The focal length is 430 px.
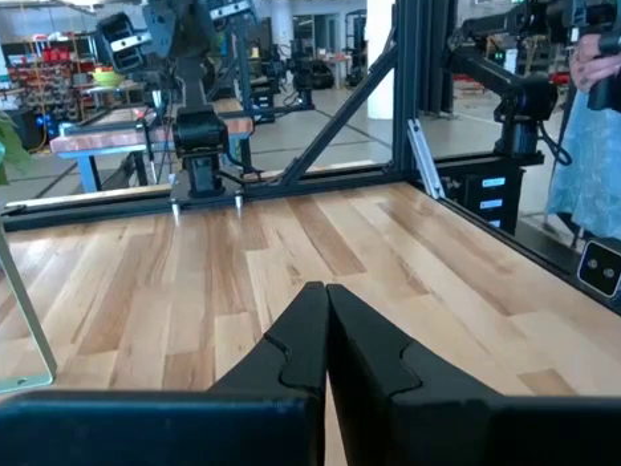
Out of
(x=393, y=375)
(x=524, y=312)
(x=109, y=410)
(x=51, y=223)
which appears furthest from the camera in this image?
(x=51, y=223)

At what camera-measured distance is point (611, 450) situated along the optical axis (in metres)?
0.04

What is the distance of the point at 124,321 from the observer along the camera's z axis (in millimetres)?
377

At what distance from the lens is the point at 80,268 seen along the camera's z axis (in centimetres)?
47.0

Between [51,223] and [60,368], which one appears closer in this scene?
[60,368]

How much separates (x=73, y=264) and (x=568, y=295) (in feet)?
1.69

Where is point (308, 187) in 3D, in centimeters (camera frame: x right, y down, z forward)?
(-0.4, -7.1, 68.5)

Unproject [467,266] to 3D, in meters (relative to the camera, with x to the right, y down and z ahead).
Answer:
(0.161, 0.034, 0.452)

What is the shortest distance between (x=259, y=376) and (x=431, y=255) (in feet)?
1.43

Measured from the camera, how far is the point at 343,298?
0.316 feet

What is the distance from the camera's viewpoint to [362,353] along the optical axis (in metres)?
0.07

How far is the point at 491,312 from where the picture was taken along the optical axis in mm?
378

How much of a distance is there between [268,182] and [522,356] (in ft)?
1.48

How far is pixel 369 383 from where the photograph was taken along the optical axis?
0.07 m

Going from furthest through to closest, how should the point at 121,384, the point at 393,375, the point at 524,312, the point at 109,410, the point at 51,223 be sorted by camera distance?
the point at 51,223, the point at 524,312, the point at 121,384, the point at 393,375, the point at 109,410

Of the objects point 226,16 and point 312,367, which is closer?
point 312,367

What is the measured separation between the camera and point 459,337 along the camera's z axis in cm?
35.0

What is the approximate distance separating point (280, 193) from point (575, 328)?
0.43 m

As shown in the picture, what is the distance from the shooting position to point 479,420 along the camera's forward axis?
39mm

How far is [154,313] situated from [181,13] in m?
0.33

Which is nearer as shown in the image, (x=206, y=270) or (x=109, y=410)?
(x=109, y=410)

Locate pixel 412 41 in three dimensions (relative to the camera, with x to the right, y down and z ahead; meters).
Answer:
(0.163, -0.309, 0.703)

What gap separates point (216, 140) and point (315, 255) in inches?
11.92
